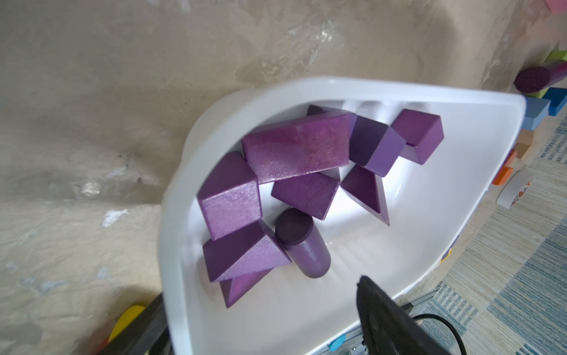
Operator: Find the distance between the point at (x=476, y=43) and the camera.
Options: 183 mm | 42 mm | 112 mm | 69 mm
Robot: 183 mm
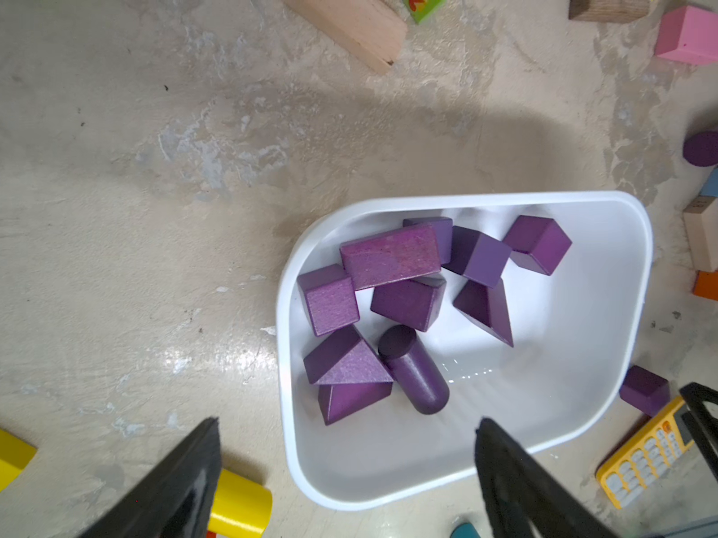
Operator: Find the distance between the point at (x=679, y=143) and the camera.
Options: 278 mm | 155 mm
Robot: 278 mm
